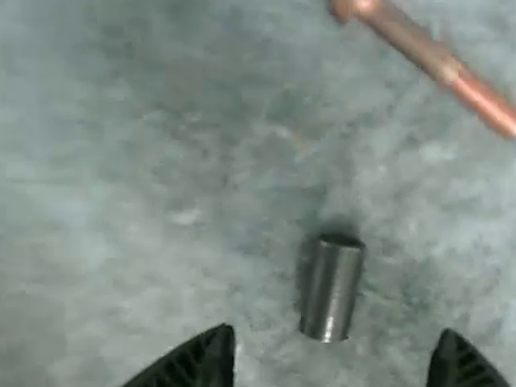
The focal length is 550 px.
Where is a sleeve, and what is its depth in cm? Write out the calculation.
Position in the image: (332, 286)
Opposite edges: (323, 342), (340, 234)
Apparent span = √((340 - 323)² + (342 - 234)²) = 109 px
Physical span ≈ 3.6 cm
Depth = focal length × physical span / apparent span = 550 × 3.6 / 109 = 18.2 cm
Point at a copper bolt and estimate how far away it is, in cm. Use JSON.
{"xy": [422, 53], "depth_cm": 17.0}
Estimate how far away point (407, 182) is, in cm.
17.6
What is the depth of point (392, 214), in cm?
17.9
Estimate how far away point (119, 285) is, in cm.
20.3
